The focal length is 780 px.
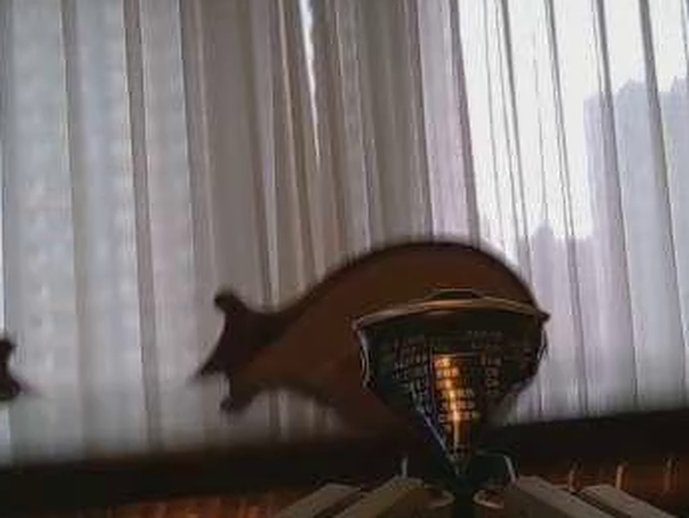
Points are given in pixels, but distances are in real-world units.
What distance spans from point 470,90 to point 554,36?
363mm

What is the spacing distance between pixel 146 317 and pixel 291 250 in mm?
511

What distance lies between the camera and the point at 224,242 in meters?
2.590

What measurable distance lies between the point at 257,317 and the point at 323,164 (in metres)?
0.821

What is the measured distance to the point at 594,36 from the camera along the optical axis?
106.97 inches

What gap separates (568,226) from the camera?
8.654 ft

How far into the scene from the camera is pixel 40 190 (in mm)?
2580

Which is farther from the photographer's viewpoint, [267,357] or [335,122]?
[335,122]

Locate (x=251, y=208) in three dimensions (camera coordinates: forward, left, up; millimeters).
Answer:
(2607, 297, 165)

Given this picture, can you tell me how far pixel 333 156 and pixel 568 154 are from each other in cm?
81.4

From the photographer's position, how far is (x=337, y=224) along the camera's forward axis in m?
2.618

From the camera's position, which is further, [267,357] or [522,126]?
[522,126]

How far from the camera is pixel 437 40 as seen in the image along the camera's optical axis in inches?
106.60

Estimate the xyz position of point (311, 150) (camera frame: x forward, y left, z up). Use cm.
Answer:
(264.2, 10.3, 36.2)

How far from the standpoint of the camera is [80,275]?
100.68 inches

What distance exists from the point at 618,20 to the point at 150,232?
1.776m

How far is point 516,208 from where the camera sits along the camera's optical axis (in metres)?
2.651

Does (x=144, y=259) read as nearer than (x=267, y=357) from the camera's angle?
No

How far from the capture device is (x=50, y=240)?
2565mm

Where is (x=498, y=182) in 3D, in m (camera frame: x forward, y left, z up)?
(2.657, -0.535, 0.263)

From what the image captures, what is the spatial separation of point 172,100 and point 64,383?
96.4cm
